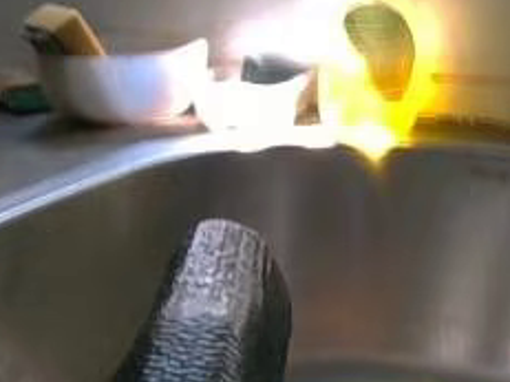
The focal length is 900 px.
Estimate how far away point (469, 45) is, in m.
0.664
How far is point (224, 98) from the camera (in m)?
0.682
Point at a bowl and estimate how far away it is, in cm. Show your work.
Location: (120, 87)
Edges: (47, 93), (203, 78)
Span in pixels = √((203 − 47)² + (93 − 78)²) = 157 px
Real span ≈ 12.1 cm
Depth = focal length × real span / span in pixels = 900 × 12.1 / 157 = 69.4 cm
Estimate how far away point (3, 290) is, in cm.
49.1
